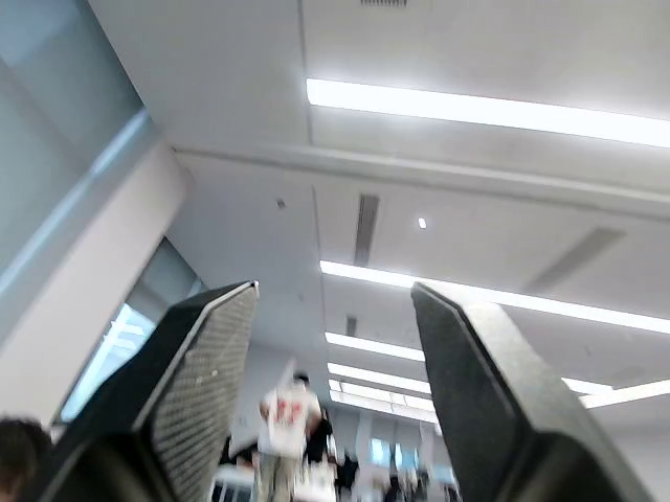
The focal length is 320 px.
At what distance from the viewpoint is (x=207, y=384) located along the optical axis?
70 mm

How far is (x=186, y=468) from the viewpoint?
2.47 inches

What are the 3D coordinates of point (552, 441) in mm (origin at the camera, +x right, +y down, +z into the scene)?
(38, 30, 55)

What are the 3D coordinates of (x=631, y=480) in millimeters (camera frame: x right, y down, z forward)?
(45, 32, 47)

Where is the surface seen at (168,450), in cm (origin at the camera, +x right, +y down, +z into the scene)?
(-3.0, 3.2, 5.7)

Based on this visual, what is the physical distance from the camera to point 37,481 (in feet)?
0.142

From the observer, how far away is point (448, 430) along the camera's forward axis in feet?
0.251

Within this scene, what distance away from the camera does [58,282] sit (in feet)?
4.635

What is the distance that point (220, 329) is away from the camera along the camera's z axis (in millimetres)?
75

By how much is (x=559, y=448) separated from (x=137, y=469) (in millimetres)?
73

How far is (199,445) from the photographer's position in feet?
0.220

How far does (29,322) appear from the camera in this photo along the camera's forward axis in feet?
4.329

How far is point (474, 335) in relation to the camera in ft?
0.218
